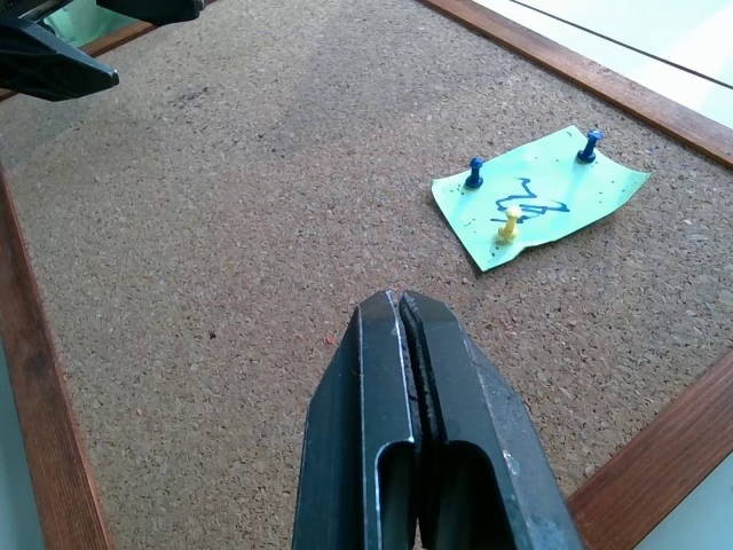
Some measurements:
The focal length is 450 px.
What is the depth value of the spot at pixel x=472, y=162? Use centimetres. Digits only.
18.9
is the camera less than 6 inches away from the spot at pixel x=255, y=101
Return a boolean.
False
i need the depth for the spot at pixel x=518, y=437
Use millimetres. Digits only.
62
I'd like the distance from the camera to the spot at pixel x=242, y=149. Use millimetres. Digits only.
231
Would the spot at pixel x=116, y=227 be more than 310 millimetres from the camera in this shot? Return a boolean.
False
